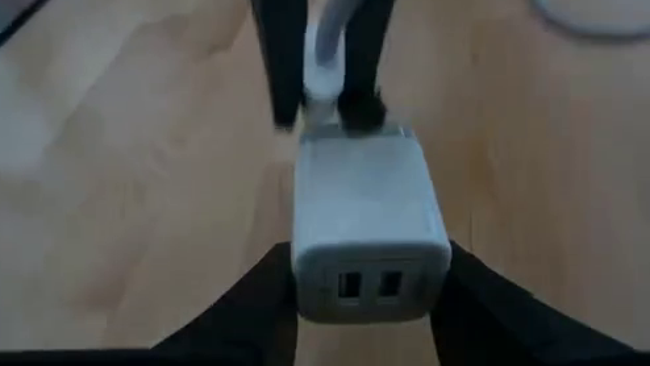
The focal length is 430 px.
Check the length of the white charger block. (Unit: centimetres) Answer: Somewhere around 4.0 centimeters.
